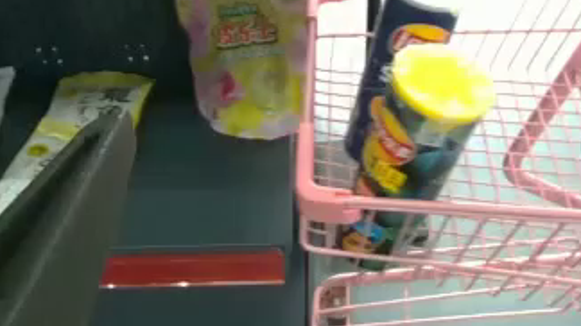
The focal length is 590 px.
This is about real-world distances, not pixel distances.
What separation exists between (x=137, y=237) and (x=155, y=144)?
14.1 centimetres

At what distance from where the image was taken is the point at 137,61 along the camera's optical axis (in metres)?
0.823

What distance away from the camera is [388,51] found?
49.2cm

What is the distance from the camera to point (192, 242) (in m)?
0.664

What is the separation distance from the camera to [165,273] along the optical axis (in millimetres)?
670

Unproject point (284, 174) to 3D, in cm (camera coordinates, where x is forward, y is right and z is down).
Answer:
(72.2, -0.8, 1.4)

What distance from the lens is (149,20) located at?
77.4 centimetres

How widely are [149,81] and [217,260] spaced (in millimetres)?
294

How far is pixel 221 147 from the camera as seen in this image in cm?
75.3

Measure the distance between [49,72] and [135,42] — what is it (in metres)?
0.141

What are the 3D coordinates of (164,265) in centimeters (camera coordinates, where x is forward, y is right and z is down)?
(66.6, -14.1, 11.5)

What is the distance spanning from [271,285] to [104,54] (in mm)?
482

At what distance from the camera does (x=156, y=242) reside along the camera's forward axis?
666 millimetres

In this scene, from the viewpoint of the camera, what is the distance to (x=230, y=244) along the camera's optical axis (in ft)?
2.164

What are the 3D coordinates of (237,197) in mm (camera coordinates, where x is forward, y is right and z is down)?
(701, -62, 42)

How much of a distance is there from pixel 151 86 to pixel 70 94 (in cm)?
10.7

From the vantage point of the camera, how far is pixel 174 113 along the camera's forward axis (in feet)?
2.606
